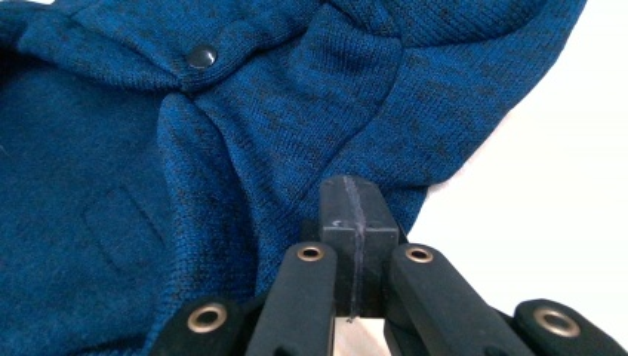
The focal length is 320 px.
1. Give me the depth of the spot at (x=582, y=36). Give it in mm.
141
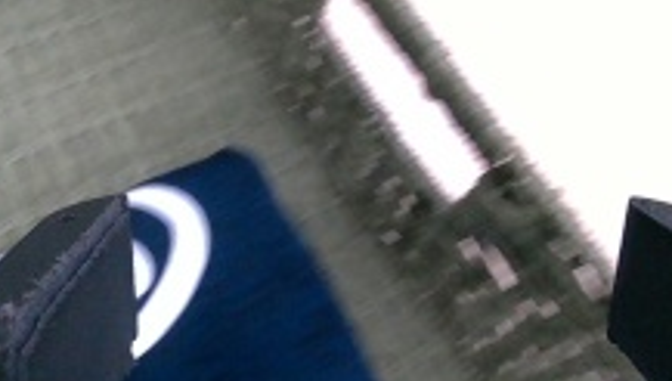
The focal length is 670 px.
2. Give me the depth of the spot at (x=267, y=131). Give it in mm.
290
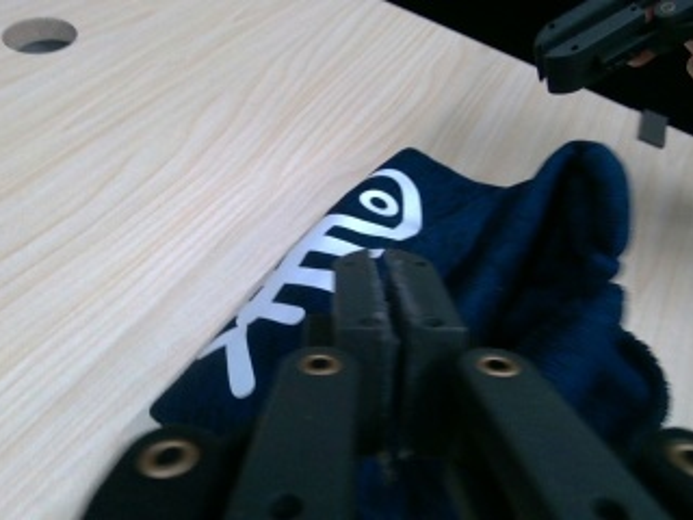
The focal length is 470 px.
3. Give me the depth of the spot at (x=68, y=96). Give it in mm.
313
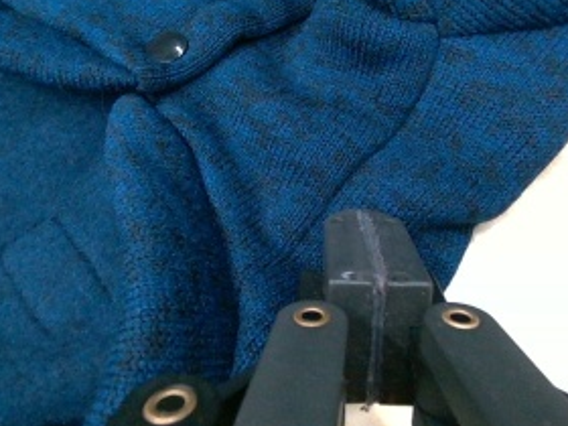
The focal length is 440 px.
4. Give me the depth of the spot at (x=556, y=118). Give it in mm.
103
